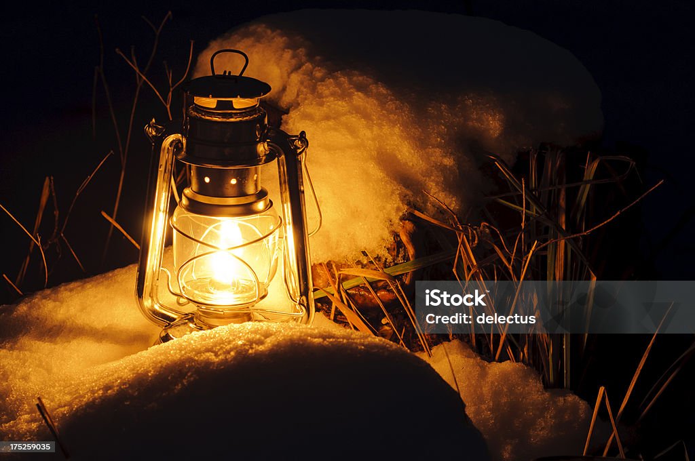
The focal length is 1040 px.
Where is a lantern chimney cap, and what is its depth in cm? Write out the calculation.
Location: (227, 83)
Edge pixels: (186, 83), (269, 85)
Span in pixels = √((269 - 186)² + (85 - 83)²) = 83 px
Physical span ≈ 7.1 cm
Distance = focal length · physical span / span in pixels = 1040 · 7.1 / 83 = 89.0 cm
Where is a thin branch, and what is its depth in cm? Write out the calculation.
Location: (601, 224)
Edge pixels: (537, 250), (662, 183)
Span in pixels = √((662 - 537)² + (250 - 183)²) = 142 px
Physical span ≈ 12.0 cm
Distance = focal length · physical span / span in pixels = 1040 · 12.0 / 142 = 87.9 cm
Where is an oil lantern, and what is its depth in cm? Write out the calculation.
Location: (224, 213)
Edge pixels: (222, 324), (230, 49)
Span in pixels = √((230 - 222)² + (324 - 49)²) = 275 px
Physical span ≈ 25.0 cm
Distance = focal length · physical span / span in pixels = 1040 · 25.0 / 275 = 94.5 cm
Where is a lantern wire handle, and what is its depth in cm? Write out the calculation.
Location: (311, 189)
Edge pixels: (305, 138), (318, 230)
Span in pixels = √((318 - 305)² + (230 - 138)²) = 93 px
Physical span ≈ 8.9 cm
Distance = focal length · physical span / span in pixels = 1040 · 8.9 / 93 = 99.5 cm
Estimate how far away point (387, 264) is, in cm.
103.0
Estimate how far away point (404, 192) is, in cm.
99.8
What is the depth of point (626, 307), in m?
1.006
